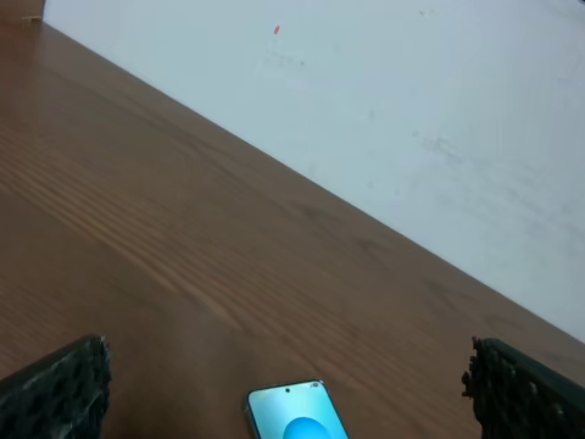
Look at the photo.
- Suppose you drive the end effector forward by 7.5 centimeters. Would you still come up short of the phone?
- Yes
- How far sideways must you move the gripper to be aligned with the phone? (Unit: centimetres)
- Right: 0.3 centimeters
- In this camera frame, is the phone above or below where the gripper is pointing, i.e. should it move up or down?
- Down
